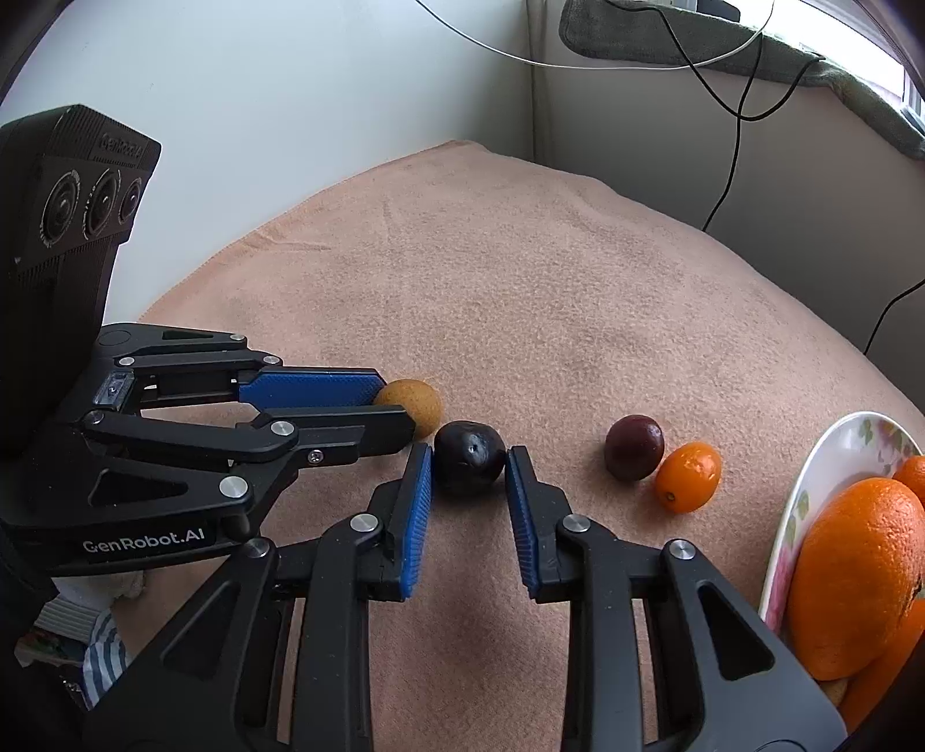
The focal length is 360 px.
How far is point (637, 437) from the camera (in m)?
0.111
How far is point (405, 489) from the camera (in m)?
0.093
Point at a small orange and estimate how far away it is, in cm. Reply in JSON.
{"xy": [688, 476], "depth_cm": 9.9}
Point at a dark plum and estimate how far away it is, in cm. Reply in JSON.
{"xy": [470, 464], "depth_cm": 11.1}
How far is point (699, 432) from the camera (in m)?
0.124
